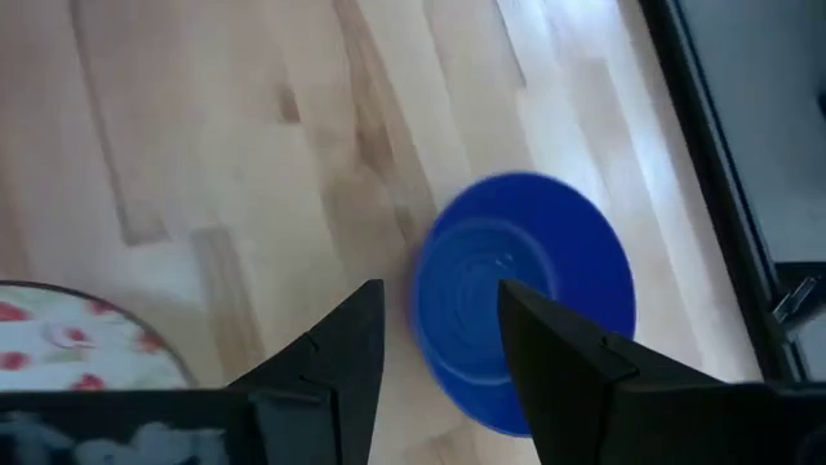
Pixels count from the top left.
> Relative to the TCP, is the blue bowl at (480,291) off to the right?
yes
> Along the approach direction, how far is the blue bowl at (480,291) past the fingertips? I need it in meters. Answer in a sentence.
The along-axis distance from the fingertips to the blue bowl at (480,291) works out to 0.108 meters.
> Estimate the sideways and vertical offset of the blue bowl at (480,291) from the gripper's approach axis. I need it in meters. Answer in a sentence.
To center the blue bowl at (480,291) on the tool axis, the gripper moves 0.027 meters to the right and 0.054 meters down.
